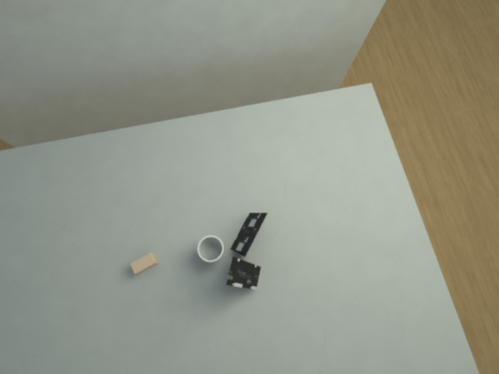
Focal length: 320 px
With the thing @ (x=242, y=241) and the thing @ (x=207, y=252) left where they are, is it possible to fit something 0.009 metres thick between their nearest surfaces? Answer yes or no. yes
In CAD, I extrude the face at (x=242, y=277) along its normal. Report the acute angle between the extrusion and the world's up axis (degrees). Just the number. 68
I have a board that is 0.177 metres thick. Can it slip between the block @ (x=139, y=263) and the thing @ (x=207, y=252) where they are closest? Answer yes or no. no
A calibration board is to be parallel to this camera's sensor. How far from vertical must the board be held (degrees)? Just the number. 74
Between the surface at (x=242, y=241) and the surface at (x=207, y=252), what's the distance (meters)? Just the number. 0.085
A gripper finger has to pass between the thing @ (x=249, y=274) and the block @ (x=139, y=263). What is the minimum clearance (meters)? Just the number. 0.154
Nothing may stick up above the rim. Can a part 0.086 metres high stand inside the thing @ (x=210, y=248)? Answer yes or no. no
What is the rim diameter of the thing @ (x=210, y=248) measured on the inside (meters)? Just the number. 0.046
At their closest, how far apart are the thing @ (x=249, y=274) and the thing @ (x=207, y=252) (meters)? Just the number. 0.023
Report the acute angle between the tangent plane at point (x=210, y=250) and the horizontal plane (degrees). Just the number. 0
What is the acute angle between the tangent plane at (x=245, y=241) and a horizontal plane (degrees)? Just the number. 67
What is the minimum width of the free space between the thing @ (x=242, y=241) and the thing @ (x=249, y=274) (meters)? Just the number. 0.013
